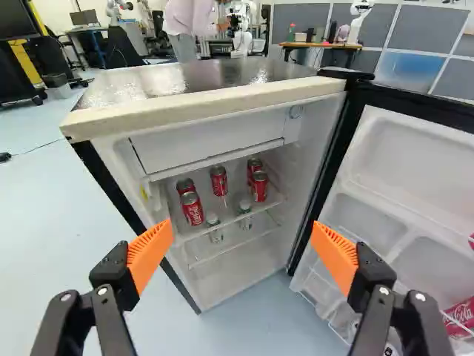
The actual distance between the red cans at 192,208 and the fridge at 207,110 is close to thirty-three centimetres.
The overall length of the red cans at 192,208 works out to eleven centimetres.
